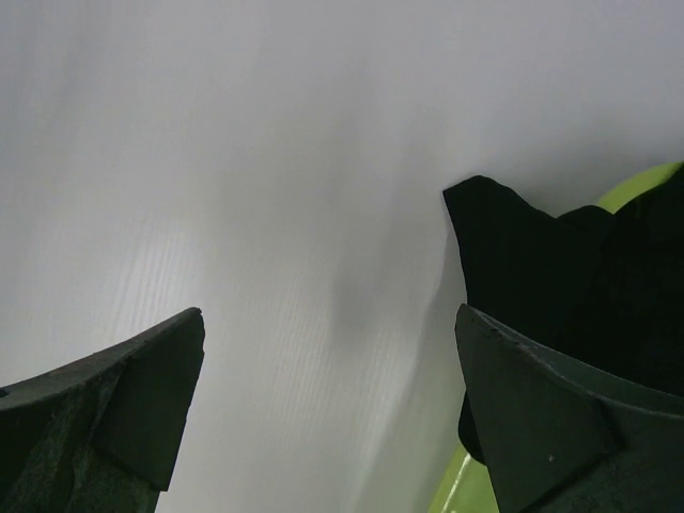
**The crumpled black t-shirt at <534, 257> within 7 centimeters of the fingers' ends? Write 1 for yes and 0 for no.**
0

**Sideways distance, fingertips to the tub at <470, 486>?**
8.5 centimeters to the right.

**What's the distance from my viewpoint to the tub at <470, 486>?**
26.2 centimeters.

